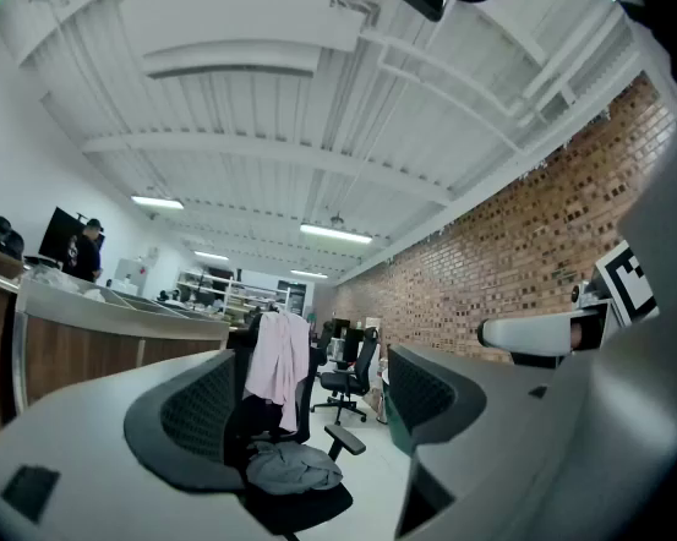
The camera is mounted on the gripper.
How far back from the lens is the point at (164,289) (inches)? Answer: roughly 154 inches
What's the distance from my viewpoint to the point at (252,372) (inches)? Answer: roughly 30 inches
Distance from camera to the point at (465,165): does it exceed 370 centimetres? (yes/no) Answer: no
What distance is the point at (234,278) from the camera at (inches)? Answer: roughly 192 inches
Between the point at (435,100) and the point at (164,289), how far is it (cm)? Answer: roughly 675 centimetres
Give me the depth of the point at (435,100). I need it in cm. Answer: roughly 116 centimetres
